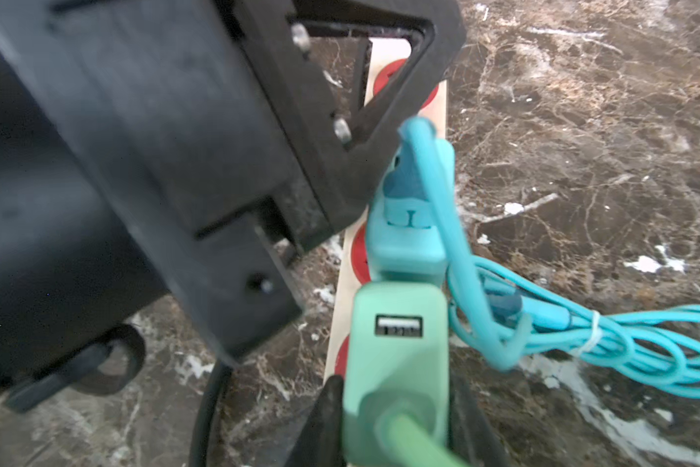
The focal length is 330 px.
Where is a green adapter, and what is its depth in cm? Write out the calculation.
Position in the image: (398, 350)
Opposite edges: (345, 376), (448, 376)
Span in the image = 448 - 345 = 103 px
Physical span ~ 2.5 cm
Distance from the camera = focal length * physical span / span in the image = 330 * 2.5 / 103 = 8.0 cm
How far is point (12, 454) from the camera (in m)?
0.166
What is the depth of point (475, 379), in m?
0.146
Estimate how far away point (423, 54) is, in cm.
10.2
